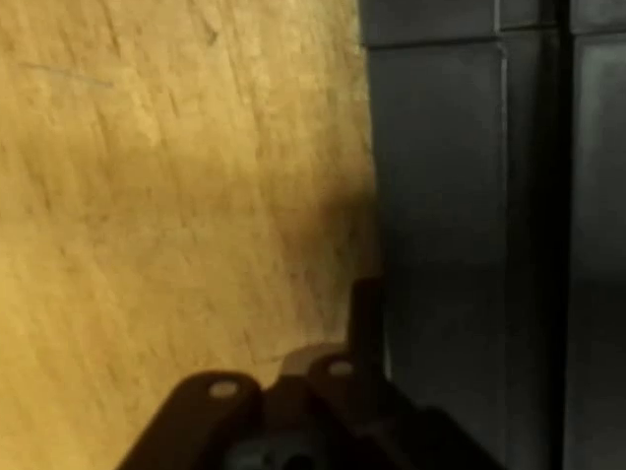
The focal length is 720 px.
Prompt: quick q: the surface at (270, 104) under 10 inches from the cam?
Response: yes

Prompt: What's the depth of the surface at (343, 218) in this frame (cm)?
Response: The depth is 16.0 centimetres.

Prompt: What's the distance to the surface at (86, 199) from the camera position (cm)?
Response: That's 16.3 centimetres.

